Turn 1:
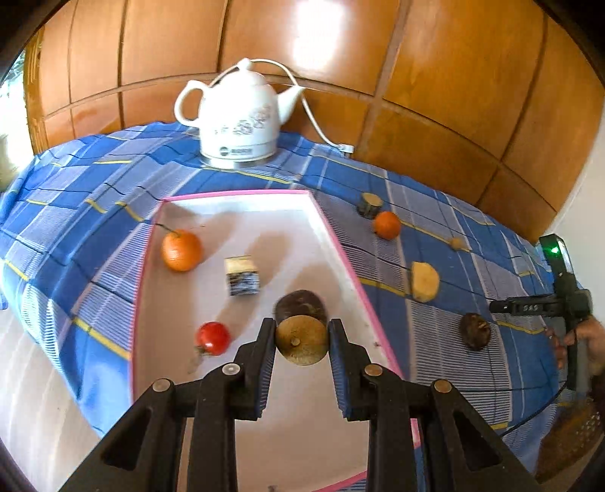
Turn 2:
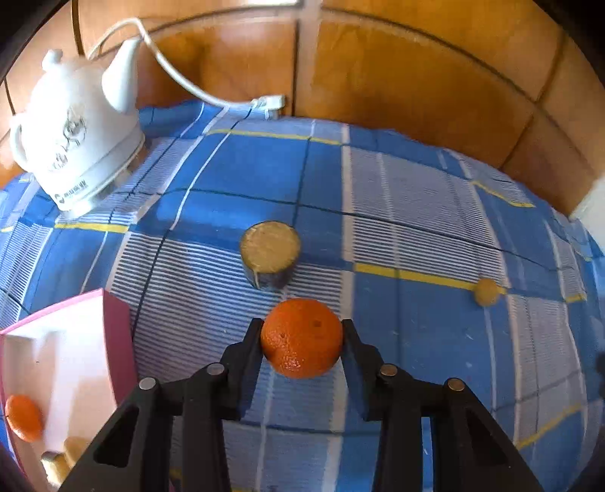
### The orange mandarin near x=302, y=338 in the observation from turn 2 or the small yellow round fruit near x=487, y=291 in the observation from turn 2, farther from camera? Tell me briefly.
The small yellow round fruit, by depth.

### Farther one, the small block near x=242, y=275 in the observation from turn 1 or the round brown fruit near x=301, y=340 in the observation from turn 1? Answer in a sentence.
It's the small block.

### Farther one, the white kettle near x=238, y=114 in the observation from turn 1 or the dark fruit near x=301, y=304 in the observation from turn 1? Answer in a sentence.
That would be the white kettle.

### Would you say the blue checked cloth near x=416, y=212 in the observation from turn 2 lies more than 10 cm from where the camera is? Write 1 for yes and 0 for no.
1

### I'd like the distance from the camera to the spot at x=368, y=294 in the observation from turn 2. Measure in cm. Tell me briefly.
Close to 14.9 cm.

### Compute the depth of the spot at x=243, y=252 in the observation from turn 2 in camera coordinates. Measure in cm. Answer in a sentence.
It's roughly 12.8 cm from the lens.

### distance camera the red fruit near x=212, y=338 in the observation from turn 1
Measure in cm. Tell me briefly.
Roughly 15.0 cm from the viewpoint.

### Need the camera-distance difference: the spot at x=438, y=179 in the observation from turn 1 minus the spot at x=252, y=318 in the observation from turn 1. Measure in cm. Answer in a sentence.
Depth difference is 31.1 cm.

